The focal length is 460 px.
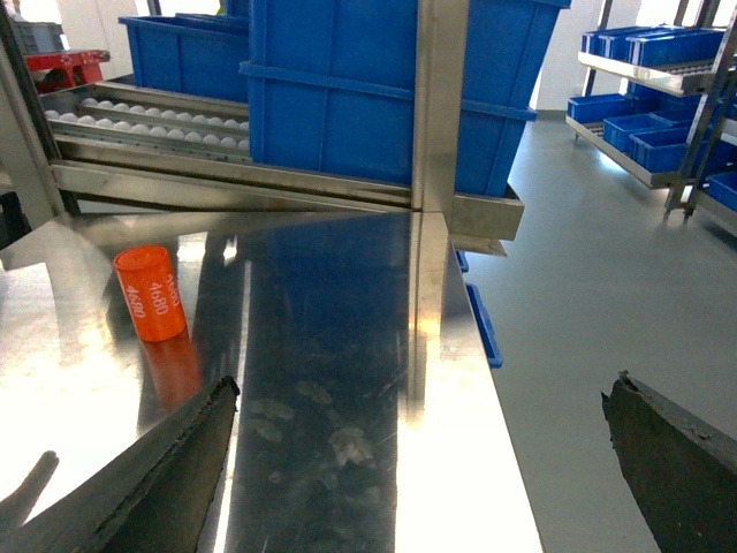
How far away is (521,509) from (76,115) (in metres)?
1.186

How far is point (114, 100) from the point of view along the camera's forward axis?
3.662 feet

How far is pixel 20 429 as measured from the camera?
0.353m

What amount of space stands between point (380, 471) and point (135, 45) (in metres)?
1.214

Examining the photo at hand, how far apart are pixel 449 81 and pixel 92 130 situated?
2.333 feet

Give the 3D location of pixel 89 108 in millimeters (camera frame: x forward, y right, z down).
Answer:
(1040, -652, -402)

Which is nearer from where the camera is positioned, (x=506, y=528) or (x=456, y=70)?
(x=506, y=528)

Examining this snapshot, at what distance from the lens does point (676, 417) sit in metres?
0.081

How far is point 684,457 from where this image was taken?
76 millimetres

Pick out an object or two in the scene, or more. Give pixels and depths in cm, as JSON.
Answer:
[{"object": "capacitor", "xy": [151, 294], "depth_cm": 42.1}]

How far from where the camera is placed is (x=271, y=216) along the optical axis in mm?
727

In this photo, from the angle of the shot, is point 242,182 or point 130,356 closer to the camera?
point 130,356

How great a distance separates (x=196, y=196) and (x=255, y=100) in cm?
18.2

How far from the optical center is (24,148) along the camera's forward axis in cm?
69.1

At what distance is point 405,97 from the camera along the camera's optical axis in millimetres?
725

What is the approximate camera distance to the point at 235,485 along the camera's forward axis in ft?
1.029

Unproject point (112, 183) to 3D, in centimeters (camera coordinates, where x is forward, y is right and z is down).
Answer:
(73.3, -42.3, -16.3)

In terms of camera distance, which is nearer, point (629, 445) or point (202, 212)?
point (629, 445)
